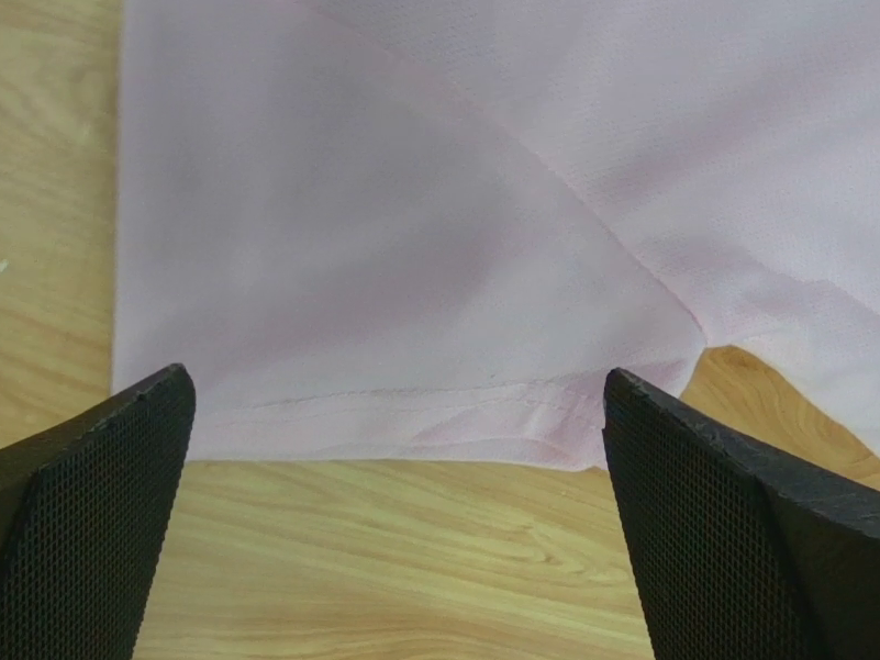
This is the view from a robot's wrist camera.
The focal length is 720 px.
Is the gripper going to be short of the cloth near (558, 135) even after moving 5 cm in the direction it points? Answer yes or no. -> yes
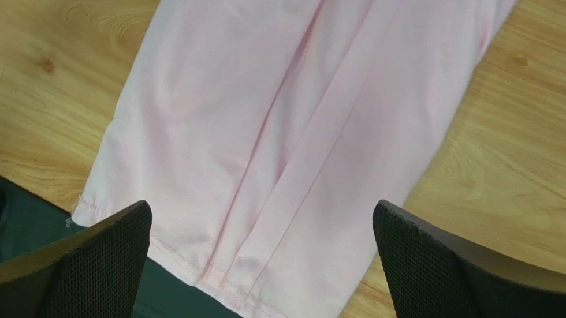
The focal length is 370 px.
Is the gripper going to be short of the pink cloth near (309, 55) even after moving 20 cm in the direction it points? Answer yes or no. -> no
